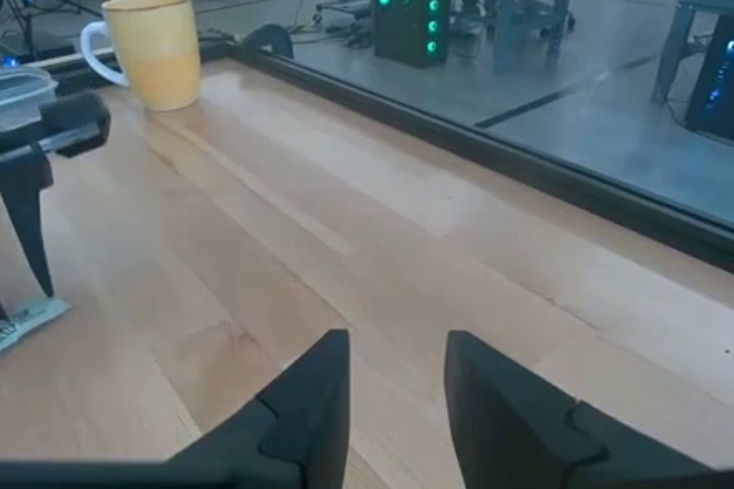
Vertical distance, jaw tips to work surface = 11.9 cm
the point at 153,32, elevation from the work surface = 8.2 cm
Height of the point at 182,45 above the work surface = 6.5 cm
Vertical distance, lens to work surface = 20.0 cm
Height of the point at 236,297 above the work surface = 0.0 cm
